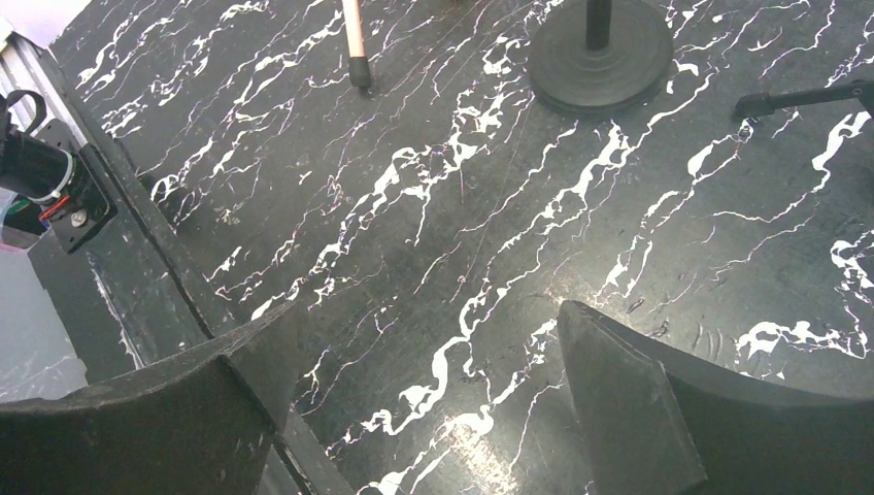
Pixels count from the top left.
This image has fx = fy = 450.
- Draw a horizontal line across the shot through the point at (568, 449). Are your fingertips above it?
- Yes.
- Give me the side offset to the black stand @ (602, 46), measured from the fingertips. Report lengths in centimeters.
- Right by 13.3 centimeters.
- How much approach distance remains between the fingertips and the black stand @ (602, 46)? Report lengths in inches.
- 10.3 inches.
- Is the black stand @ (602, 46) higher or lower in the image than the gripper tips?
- Higher.
